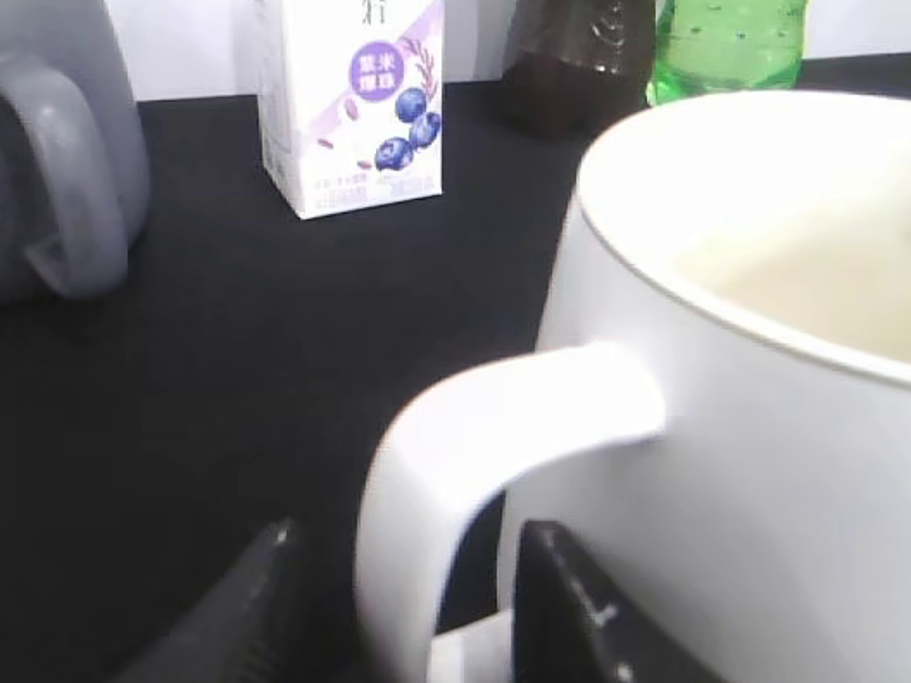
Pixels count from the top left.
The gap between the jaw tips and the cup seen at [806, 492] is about 5.8 cm.
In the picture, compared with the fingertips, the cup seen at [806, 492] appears higher.
